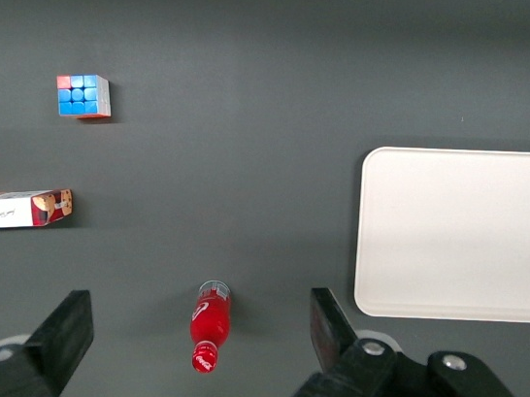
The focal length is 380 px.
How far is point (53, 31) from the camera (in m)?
0.574
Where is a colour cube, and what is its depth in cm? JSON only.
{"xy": [84, 95], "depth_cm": 52.4}
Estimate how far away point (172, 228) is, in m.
0.591
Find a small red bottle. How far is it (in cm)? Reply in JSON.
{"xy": [211, 325], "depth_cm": 45.0}
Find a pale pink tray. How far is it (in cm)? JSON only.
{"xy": [447, 234], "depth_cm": 58.4}
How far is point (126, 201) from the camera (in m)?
0.590
